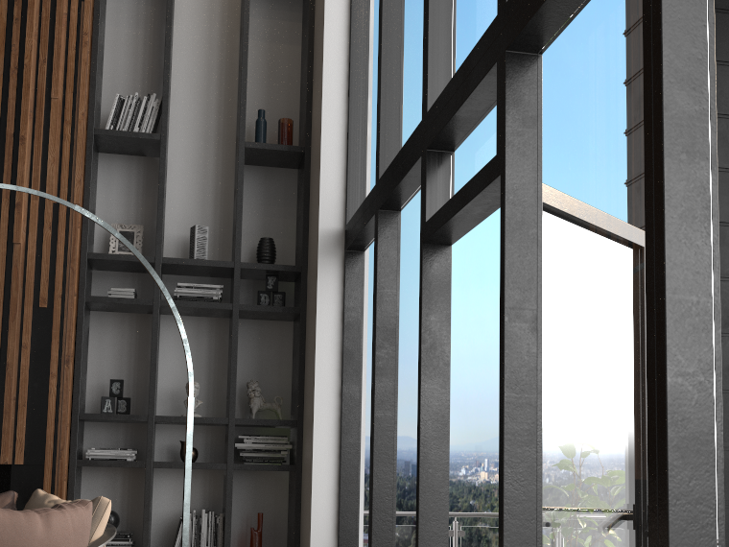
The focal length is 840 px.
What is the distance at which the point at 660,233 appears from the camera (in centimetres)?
178

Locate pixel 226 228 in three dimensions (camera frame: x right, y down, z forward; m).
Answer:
(-0.96, -0.31, 5.89)

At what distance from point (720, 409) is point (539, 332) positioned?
90cm

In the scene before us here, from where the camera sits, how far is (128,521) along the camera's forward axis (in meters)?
5.32

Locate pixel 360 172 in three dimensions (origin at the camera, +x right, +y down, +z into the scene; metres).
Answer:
(-0.03, -0.62, 5.34)

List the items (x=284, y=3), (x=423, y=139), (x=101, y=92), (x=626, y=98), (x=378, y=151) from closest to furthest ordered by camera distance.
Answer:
(x=626, y=98) → (x=423, y=139) → (x=378, y=151) → (x=101, y=92) → (x=284, y=3)

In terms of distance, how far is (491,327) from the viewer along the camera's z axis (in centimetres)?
2521

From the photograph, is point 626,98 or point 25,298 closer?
point 626,98

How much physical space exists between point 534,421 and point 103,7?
15.1ft

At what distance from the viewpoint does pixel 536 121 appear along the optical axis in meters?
2.73

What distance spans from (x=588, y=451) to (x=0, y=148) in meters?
4.30

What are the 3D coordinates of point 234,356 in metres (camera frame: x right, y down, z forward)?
(-0.84, 0.54, 5.37)

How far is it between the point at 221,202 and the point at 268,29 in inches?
52.2

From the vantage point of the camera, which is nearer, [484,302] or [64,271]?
[64,271]

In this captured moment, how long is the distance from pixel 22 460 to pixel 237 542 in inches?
59.7

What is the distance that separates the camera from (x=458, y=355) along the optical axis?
25.4 m

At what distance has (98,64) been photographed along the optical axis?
222 inches

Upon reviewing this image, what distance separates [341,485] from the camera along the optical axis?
193 inches

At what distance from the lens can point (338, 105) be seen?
5.44 m

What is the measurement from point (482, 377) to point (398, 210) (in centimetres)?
2110

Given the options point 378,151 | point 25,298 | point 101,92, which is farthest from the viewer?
point 101,92

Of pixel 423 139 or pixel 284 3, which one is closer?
pixel 423 139

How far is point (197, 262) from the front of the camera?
545 cm
